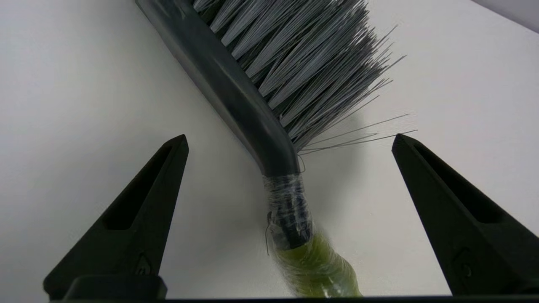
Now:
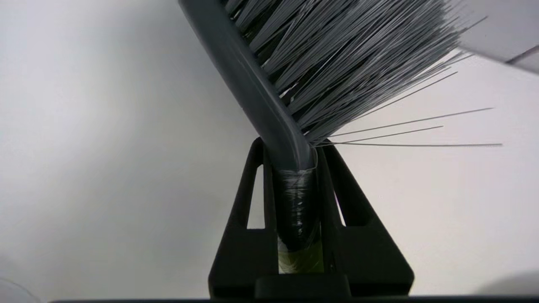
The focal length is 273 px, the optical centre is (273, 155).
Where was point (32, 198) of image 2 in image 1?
out of view
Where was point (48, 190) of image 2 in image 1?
out of view
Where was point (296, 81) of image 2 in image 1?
moved
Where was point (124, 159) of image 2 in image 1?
[85, 96]
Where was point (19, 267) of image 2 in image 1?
out of view
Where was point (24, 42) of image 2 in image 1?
out of view
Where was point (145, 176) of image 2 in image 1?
[113, 121]
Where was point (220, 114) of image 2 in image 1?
hidden
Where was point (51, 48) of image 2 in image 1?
out of view
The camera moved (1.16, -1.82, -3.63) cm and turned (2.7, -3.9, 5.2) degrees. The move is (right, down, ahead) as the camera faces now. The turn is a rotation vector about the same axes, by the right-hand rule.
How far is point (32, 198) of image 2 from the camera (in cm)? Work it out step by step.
Same point in image 1: out of view, so can't triangulate
Estimated depth: about 17.6 cm
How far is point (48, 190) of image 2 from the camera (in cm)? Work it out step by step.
Same point in image 1: out of view, so can't triangulate
Estimated depth: about 17.8 cm
